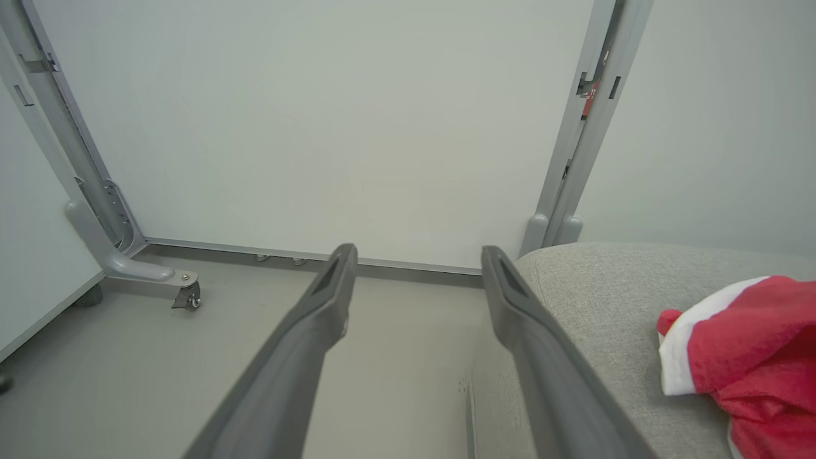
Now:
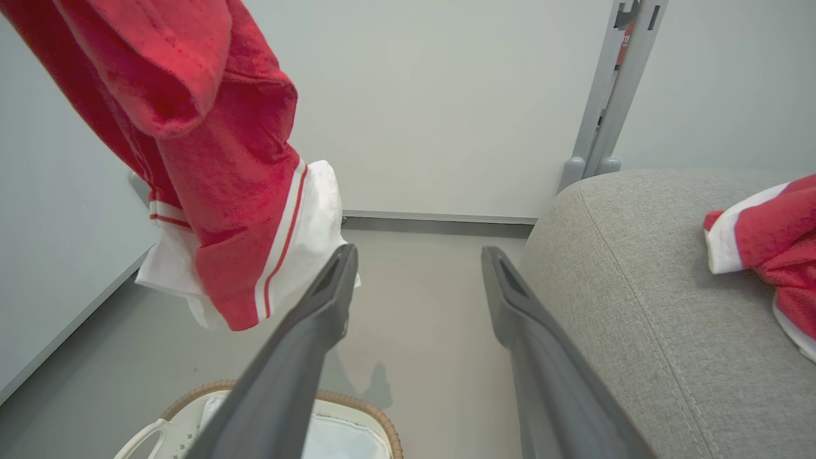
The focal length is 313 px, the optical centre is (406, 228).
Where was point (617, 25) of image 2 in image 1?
[579, 92]
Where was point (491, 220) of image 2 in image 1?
[455, 271]
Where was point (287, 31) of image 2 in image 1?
[249, 71]
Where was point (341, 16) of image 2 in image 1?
[305, 62]
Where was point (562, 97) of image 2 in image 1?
[526, 156]
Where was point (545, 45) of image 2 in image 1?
[509, 106]
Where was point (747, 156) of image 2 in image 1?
[704, 221]
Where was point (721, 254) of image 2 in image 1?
[674, 374]
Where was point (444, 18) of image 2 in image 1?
[410, 72]
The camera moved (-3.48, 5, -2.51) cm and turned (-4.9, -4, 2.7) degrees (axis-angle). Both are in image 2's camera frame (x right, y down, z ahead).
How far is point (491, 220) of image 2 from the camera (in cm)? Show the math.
In image 1: (455, 271)
Lens distortion: small
Without the rotation = (455, 271) rotated by (4.9, 4, -2.7) degrees = (479, 241)
Shift in y = 241 - 220 = 21 px
Pixels from centre = 241 - 228 = 13 px
Depth = (focal length * move down - pixels from centre * move ahead) / shift = (313 * 5 - 13 * (-2.51)) / 21 = (1565 - (-32.63)) / 21 = 1597.63 / 21 = 76.1 cm
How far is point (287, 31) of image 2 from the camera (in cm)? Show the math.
In image 1: (249, 71)
Lens distortion: small
Without the rotation = (249, 71) rotated by (4.9, 4, -2.7) degrees = (261, 49)
Shift in x = 261 - 287 = -26 px
Pixels from centre = 261 - 406 = -145 px
Depth = (focal length * move right - pixels from centre * move ahead) / shift = (313 * (-3.48) - (-145) * (-2.51)) / (-26) = (-1089.24 - 363.95) / (-26) = -1453.19 / (-26) = 55.9 cm
